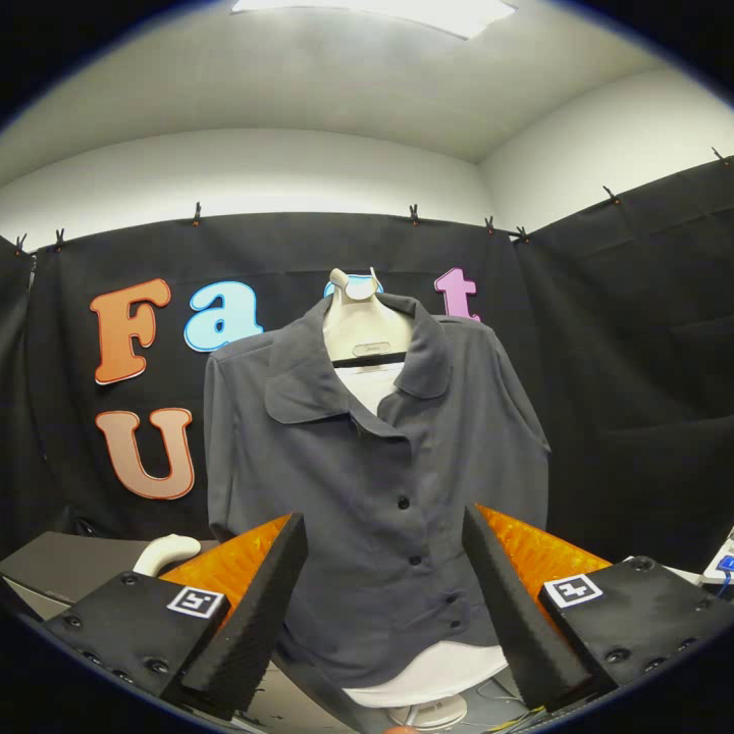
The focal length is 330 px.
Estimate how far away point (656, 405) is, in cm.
89.3
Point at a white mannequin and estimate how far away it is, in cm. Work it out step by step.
Position in the image: (365, 327)
Edges: (326, 315), (402, 313)
Size in the image = √((402 − 326)² + (315 − 313)²) = 76 px
Physical size ≈ 10.2 cm
Depth = focal length × physical size ÷ size in the image = 330 × 10.2 ÷ 76 = 44.3 cm
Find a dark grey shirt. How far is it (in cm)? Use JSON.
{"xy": [383, 472], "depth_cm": 35.8}
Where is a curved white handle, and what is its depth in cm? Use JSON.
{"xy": [170, 548], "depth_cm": 42.3}
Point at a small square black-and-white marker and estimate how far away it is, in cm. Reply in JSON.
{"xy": [573, 589], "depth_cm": 6.5}
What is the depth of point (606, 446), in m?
1.066
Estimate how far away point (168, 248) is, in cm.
93.1
